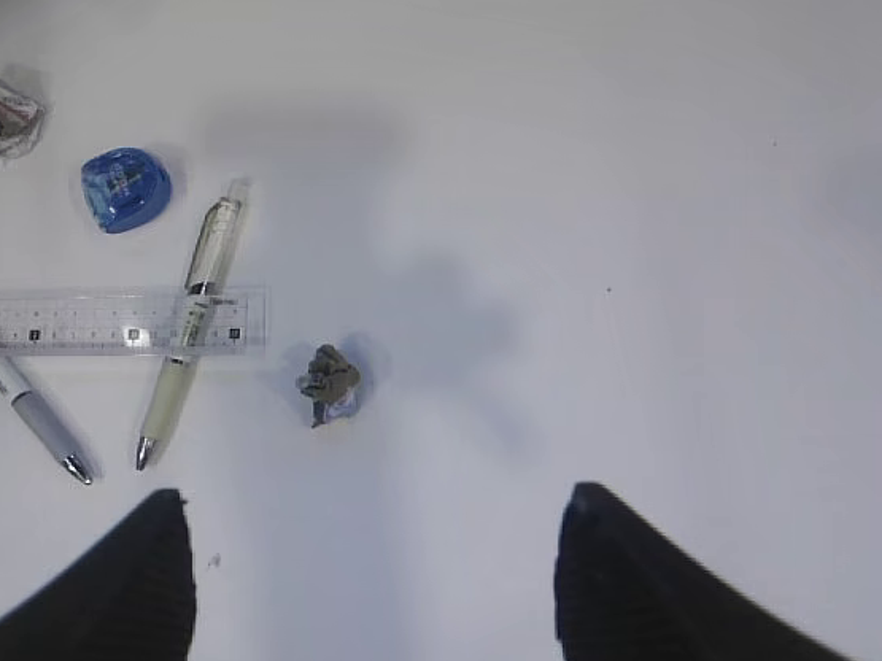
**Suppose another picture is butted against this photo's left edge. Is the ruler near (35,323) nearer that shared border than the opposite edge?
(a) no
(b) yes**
b

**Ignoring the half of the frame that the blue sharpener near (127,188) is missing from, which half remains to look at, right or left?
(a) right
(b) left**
b

